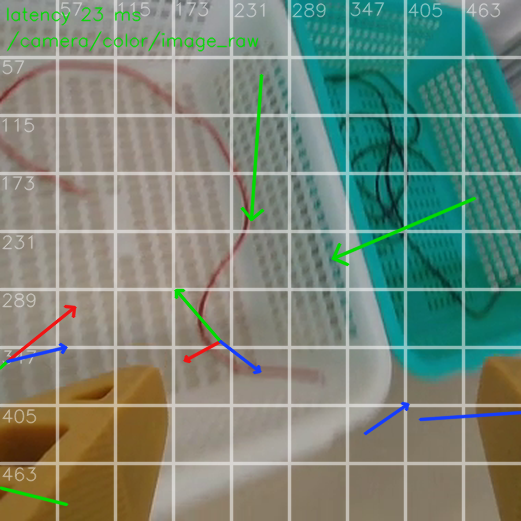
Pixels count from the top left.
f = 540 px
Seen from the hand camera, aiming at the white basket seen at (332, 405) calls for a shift down.
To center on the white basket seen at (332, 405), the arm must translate right.
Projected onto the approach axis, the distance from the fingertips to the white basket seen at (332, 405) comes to 16.8 cm.
